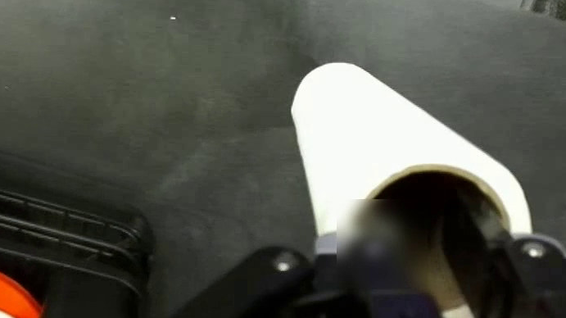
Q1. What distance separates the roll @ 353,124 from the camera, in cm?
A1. Its depth is about 18.8 cm.

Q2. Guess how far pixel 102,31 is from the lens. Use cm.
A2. Its depth is about 41.2 cm.

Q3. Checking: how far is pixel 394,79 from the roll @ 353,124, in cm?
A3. Straight line: 24.4 cm.

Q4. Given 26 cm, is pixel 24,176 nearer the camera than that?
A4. no

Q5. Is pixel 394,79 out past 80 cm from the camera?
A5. no

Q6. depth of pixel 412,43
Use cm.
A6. It's about 41.3 cm away.

